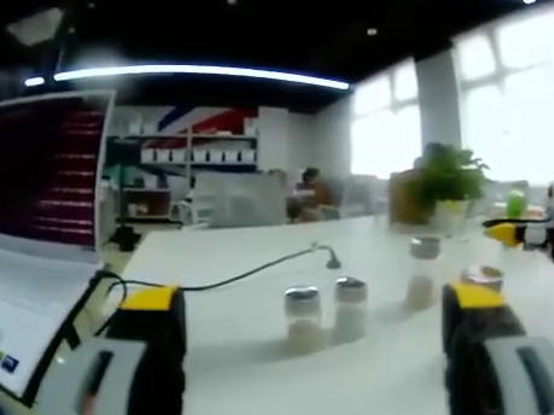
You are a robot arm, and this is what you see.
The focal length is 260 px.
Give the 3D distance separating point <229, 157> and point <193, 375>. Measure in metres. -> approximately 4.86 m
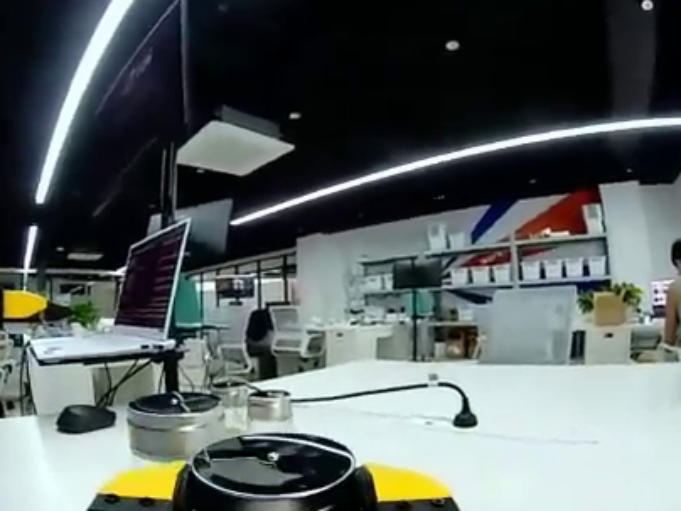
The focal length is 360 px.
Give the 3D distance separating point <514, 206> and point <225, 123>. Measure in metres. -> approximately 4.03 m
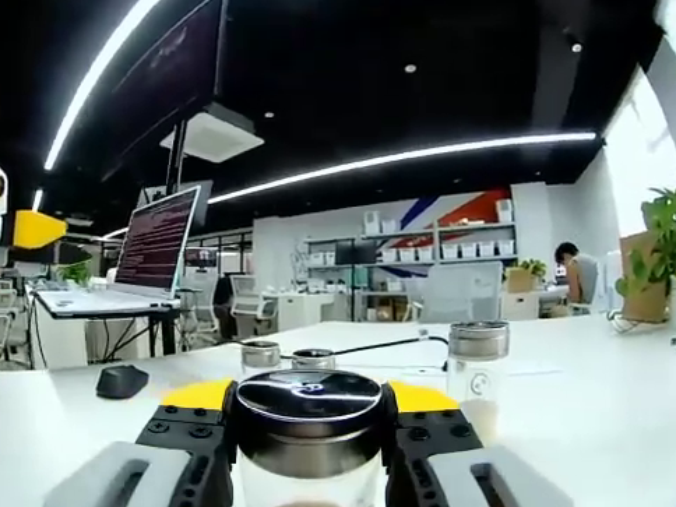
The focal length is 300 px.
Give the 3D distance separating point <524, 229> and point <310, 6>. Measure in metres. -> approximately 4.40 m
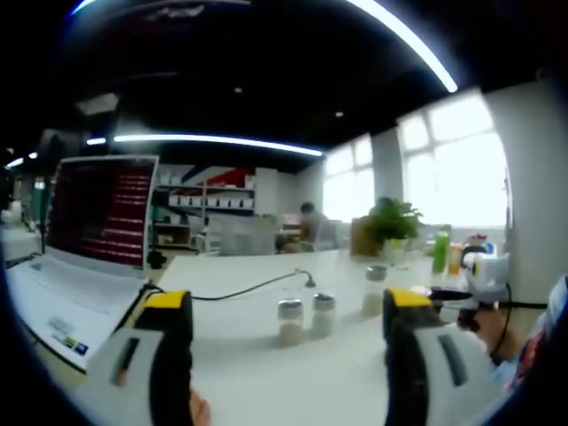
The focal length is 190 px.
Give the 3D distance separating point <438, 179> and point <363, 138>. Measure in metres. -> approximately 1.78 m
